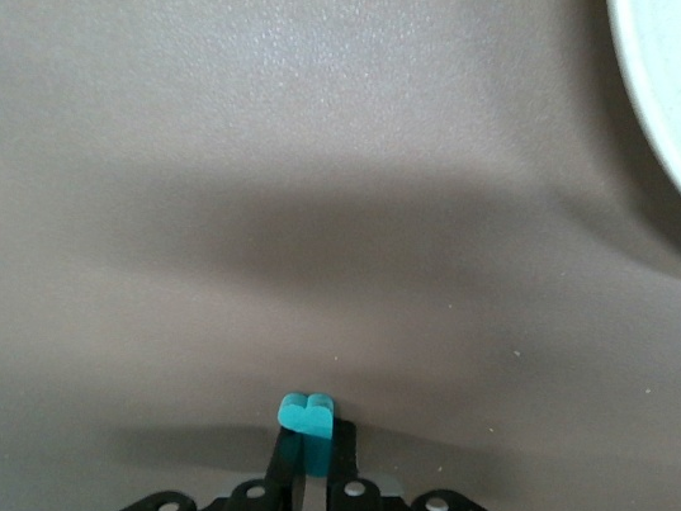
| viewer distance to the small teal letter at 308,419 | 14.8 cm |
| measured depth of the surface at 336,304 | 14.6 cm |
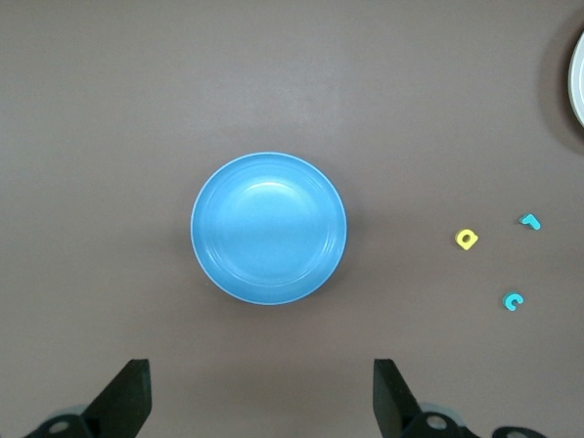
| viewer distance to the surface at 386,113 | 48.7 cm |
| measured depth of the blue plate at 269,229 | 49.8 cm |
